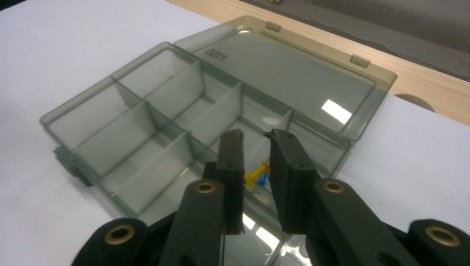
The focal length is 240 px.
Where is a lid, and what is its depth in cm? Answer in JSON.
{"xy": [325, 81], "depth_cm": 25.8}
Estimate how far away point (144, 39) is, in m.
0.312
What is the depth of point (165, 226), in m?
0.064
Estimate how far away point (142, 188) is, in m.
0.167
